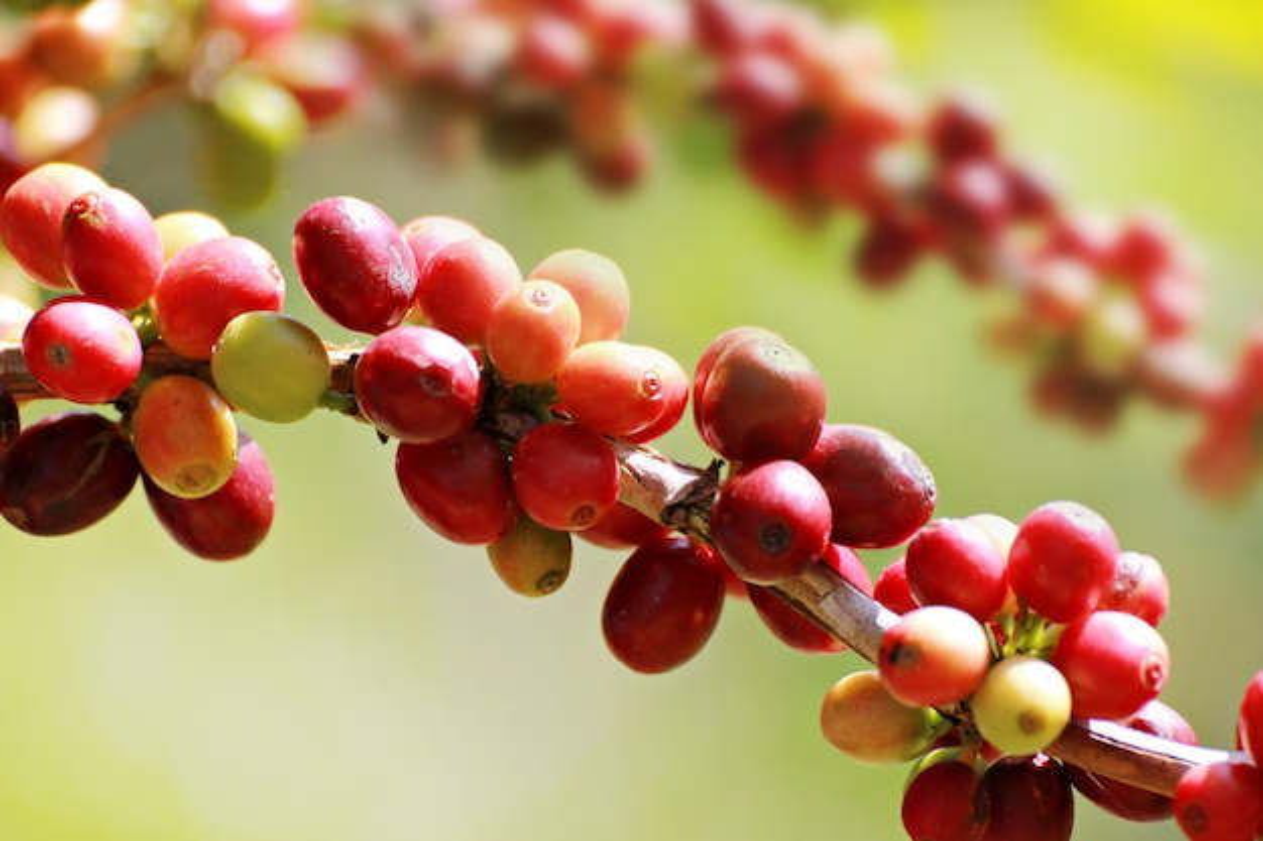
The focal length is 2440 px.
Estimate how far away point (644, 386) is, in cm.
25.3
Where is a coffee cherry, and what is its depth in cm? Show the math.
Position in the image: (356, 263)
Endpoints: (315, 202), (394, 325)
Size in the image = sqrt((394 - 315)^2 + (325 - 202)^2) = 146 px
True size: about 1.6 cm
Depth = focal length * true size / size in the image = 2440 * 1.6 / 146 = 26.7 cm
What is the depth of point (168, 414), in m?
0.261
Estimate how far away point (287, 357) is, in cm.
25.5
